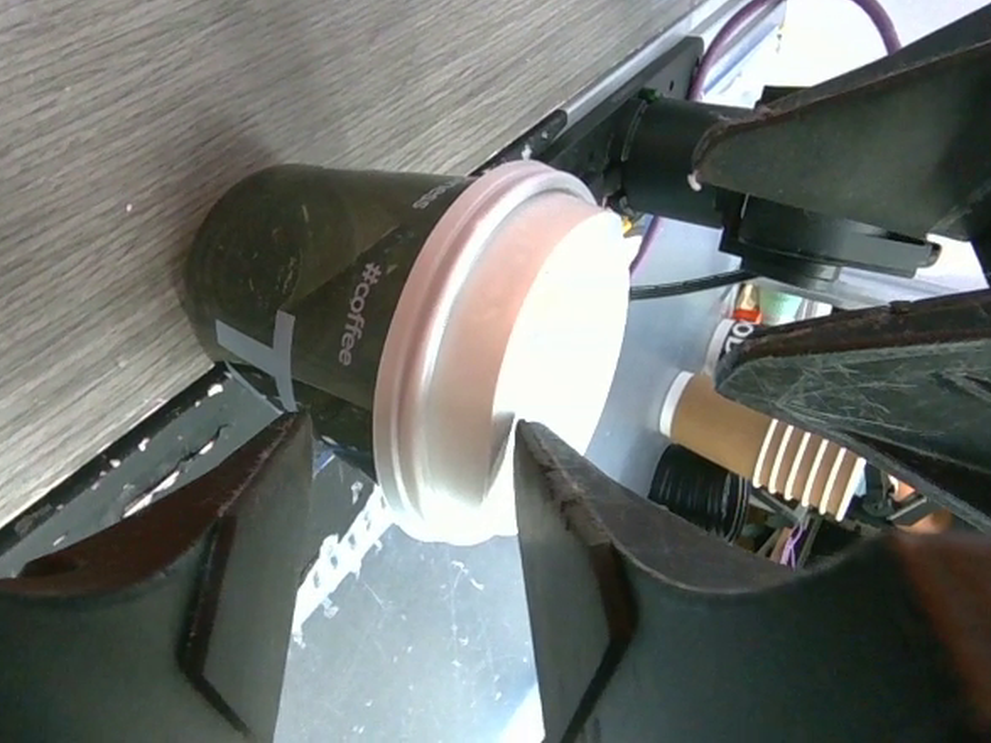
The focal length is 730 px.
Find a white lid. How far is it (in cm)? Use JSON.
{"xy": [509, 321], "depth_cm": 13.3}
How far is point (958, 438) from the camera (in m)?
0.130
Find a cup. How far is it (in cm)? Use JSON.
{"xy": [404, 299], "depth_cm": 13.9}
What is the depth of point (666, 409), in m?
0.658
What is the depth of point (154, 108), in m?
0.183
